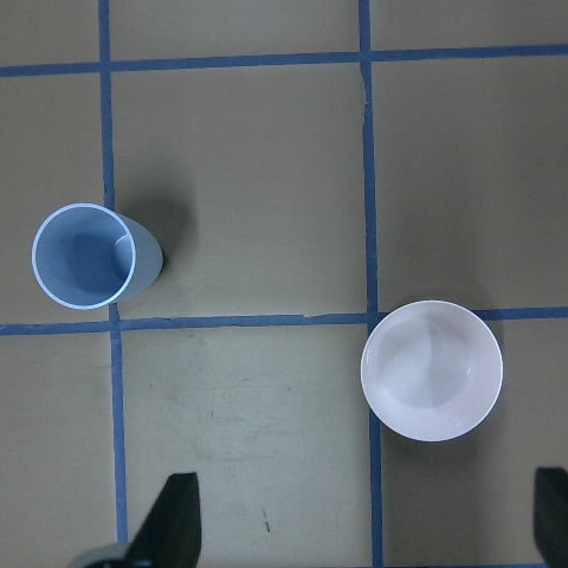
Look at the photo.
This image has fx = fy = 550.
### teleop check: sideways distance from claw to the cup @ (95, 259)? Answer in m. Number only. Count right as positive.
-0.217

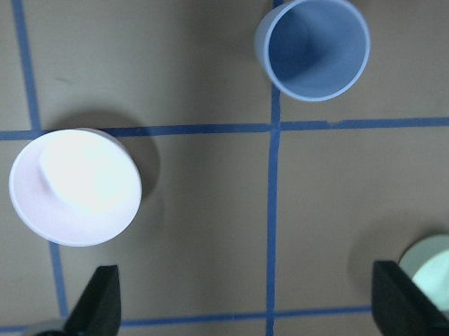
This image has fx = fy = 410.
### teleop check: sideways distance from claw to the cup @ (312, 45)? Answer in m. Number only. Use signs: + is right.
0.082

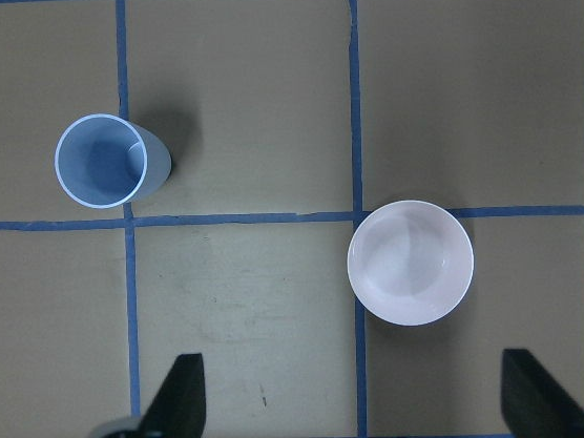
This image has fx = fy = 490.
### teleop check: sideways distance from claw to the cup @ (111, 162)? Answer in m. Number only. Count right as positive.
-0.217

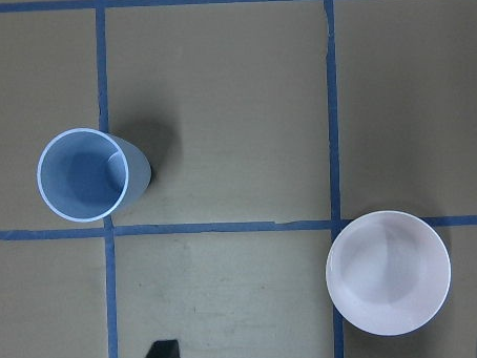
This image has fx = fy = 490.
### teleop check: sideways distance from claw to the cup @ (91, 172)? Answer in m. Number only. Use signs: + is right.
-0.214

